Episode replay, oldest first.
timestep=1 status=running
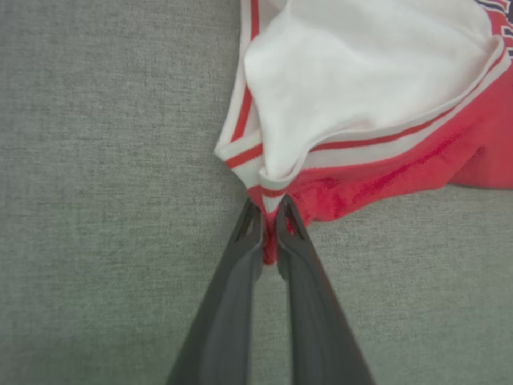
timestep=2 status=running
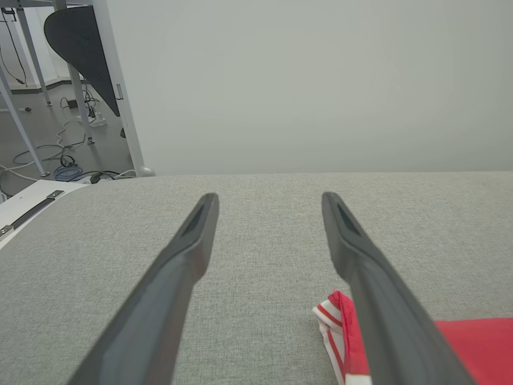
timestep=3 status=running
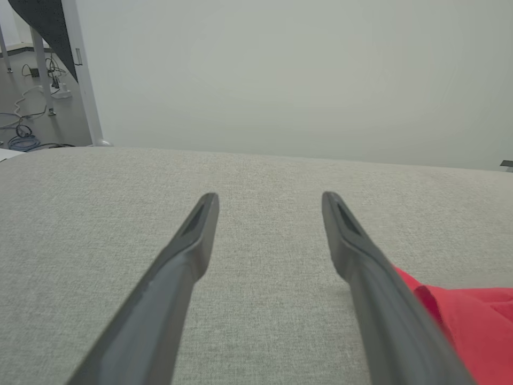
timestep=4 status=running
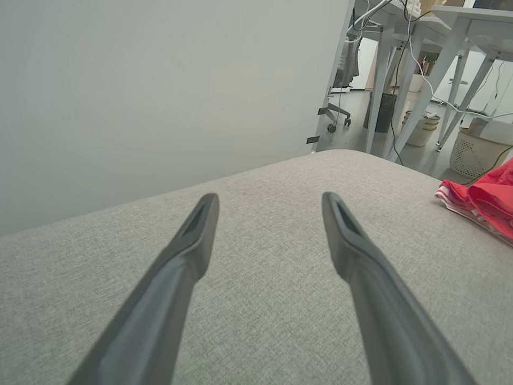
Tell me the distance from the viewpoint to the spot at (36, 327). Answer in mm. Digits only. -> 151
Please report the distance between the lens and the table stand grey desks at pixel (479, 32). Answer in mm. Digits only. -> 780
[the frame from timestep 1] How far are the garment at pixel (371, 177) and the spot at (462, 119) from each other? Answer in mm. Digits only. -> 53
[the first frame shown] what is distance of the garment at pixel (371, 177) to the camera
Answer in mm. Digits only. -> 116
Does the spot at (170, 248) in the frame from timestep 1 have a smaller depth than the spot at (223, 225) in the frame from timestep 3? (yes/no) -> yes
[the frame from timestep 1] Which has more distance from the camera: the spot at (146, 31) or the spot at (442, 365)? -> spot at (442, 365)
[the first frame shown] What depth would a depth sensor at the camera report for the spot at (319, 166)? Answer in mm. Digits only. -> 105
